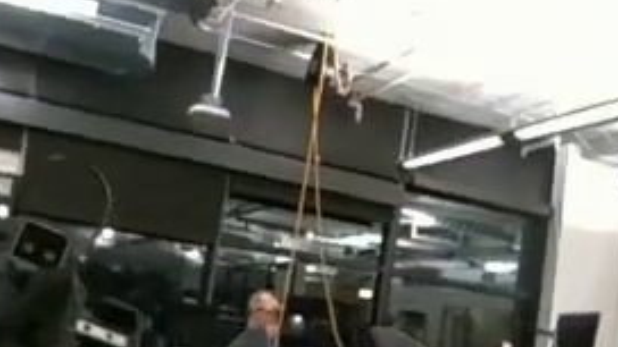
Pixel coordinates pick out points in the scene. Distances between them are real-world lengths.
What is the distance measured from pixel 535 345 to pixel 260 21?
282.7 cm

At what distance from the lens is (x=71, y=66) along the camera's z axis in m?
4.646

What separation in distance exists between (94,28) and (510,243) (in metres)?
3.201

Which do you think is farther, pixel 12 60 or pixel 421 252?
pixel 421 252

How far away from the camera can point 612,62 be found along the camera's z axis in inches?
169.77

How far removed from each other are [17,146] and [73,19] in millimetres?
865

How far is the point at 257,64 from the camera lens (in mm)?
5085

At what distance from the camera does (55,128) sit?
14.871 ft

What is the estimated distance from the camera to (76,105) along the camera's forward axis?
4608 millimetres

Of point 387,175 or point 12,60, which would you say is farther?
point 387,175

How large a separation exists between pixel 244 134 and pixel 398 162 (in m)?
1.115

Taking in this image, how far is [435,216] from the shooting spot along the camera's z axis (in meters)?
5.273

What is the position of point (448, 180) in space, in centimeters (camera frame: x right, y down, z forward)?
(98.0, 5.7, 535.3)

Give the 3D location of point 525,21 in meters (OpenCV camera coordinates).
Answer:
(1.150, -0.803, 4.127)

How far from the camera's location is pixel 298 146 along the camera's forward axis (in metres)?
5.052

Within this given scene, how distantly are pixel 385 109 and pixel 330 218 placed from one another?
90.5 cm

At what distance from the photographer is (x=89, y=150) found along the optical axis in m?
4.570

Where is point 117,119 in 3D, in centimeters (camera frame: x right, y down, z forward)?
(-122.0, -34.1, 468.0)

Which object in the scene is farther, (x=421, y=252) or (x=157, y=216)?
(x=421, y=252)

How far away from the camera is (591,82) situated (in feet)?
14.866

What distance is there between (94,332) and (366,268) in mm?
4521
